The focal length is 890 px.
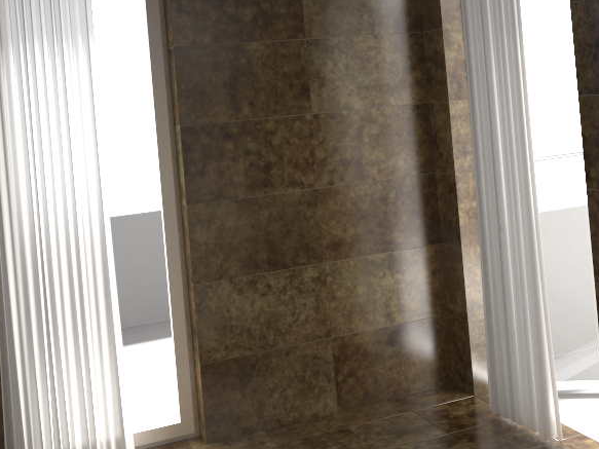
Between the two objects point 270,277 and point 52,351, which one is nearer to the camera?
point 52,351

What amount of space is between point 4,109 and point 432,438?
229cm

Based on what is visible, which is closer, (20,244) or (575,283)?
(20,244)

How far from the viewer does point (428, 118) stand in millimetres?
4425

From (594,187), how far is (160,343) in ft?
11.7

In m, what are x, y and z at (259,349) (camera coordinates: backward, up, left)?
(-4.25, -0.56, 0.18)

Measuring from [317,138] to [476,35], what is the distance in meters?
0.91

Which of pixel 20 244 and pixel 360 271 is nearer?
pixel 20 244

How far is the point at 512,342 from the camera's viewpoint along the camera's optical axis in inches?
155

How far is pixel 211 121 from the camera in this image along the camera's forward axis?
405cm

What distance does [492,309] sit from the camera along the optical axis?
4.06 metres

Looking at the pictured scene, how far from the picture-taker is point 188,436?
14.1 ft

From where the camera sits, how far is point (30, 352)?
3853 millimetres

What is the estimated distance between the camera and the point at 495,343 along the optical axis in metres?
4.08

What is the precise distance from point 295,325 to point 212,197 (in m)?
0.73

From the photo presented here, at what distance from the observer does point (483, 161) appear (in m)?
3.91

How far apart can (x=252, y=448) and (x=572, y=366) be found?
1.57 m

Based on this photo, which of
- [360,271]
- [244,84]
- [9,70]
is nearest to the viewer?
[9,70]

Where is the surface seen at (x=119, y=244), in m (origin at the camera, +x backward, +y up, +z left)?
(-6.56, -0.12, 1.28)

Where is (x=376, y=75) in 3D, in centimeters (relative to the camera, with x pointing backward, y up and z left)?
(-431, 73, -38)

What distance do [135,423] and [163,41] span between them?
6.25 feet

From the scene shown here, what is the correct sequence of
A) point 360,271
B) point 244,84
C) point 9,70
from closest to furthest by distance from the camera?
point 9,70 < point 244,84 < point 360,271

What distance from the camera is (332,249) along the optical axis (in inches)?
170
